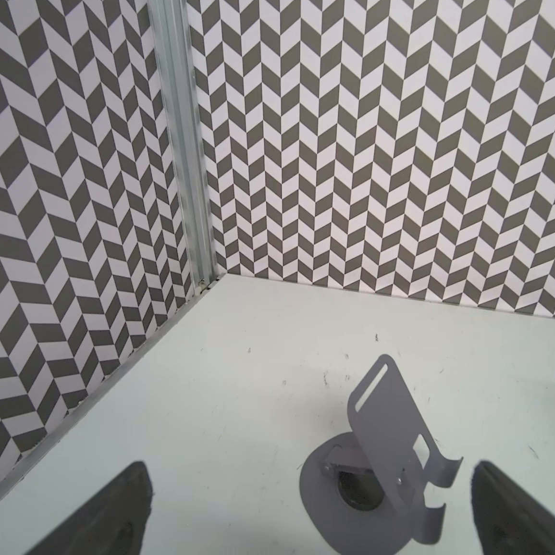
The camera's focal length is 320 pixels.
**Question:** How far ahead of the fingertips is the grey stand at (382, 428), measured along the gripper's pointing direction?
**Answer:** 0.073 m

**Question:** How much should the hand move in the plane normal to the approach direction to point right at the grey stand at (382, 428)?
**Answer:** 0.046 m to the right and 0.060 m down

